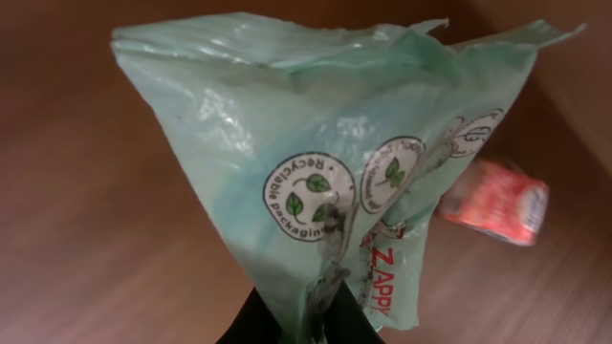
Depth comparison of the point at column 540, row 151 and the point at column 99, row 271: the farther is the point at column 540, row 151.
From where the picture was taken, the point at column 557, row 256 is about 300mm away.
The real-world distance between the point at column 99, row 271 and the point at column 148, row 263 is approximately 32mm.
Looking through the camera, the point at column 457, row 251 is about 277mm away.
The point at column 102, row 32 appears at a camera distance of 228mm.
